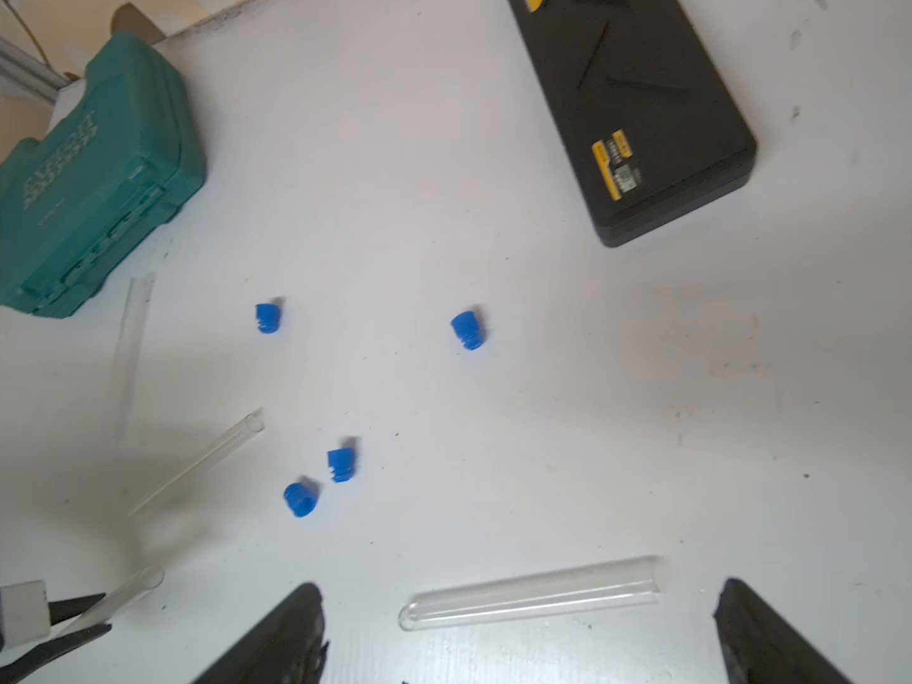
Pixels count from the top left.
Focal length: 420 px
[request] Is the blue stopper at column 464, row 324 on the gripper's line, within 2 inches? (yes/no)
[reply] Yes.
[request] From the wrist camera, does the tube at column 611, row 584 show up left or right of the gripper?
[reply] right
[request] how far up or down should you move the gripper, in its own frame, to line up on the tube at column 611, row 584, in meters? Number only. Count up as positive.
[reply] -0.108
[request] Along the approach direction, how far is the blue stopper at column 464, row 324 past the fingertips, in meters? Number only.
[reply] 0.195
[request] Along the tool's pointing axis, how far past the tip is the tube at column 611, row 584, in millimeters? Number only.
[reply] 91
